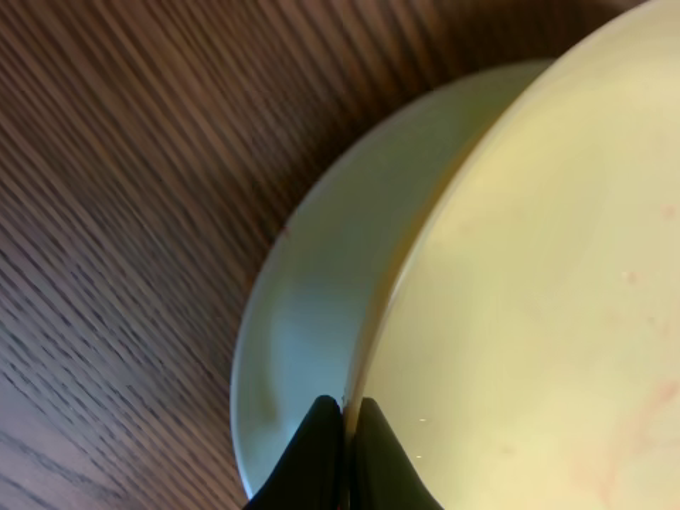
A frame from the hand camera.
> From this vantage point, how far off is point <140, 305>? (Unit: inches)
5.2 inches
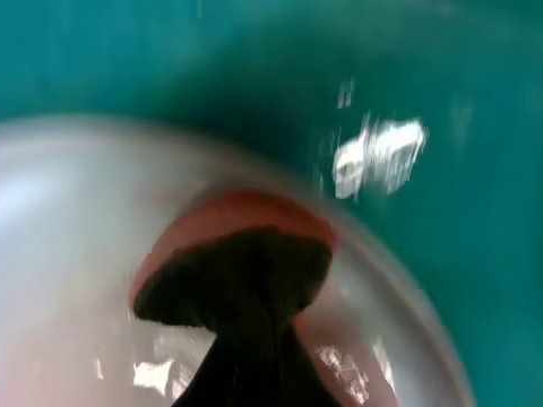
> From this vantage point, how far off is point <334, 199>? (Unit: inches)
3.8 inches
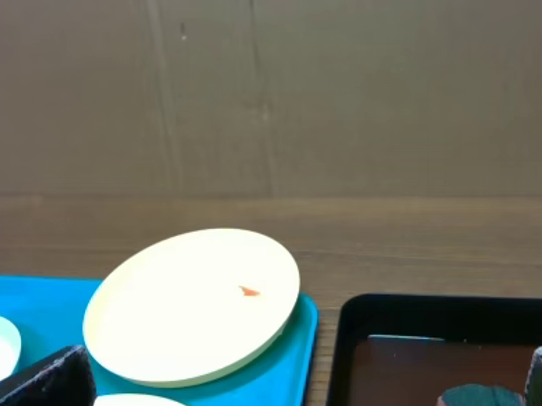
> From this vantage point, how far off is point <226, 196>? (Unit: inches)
27.0 inches
